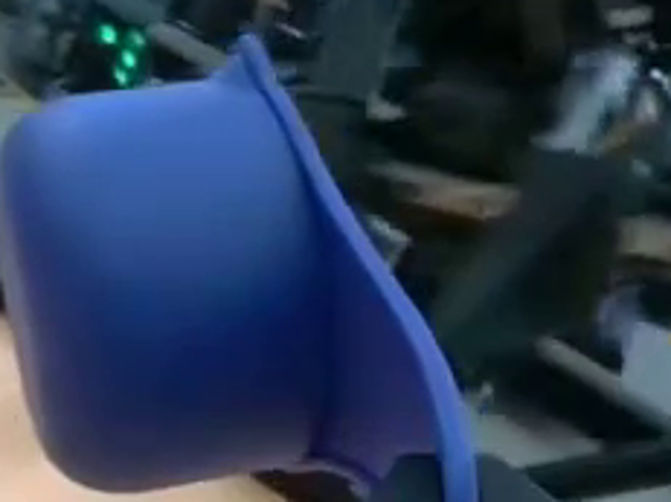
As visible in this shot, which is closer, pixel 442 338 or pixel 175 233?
pixel 175 233

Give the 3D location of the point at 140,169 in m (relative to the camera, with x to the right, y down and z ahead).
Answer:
(-0.027, -0.011, 0.135)

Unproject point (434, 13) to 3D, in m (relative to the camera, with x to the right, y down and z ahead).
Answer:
(0.029, -0.069, 0.284)

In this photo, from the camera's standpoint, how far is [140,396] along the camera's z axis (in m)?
0.131

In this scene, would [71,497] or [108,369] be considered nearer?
[108,369]

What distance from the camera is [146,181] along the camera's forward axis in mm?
134

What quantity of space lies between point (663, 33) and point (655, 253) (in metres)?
0.078

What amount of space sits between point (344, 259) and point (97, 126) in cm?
4.2

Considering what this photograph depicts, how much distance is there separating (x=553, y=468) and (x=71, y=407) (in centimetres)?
40.5

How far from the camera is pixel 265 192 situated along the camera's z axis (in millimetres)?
136

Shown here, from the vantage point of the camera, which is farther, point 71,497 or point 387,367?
point 71,497

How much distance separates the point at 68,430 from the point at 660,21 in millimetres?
241

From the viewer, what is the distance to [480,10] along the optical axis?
0.911 ft

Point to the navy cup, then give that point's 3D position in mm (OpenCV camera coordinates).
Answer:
[184, 291], at (-21, 6, 131)

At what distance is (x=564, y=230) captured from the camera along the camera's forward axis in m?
0.261

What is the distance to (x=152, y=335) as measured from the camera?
5.11 inches

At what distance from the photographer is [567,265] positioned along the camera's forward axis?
0.879 feet

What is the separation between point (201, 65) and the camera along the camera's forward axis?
97.4 centimetres
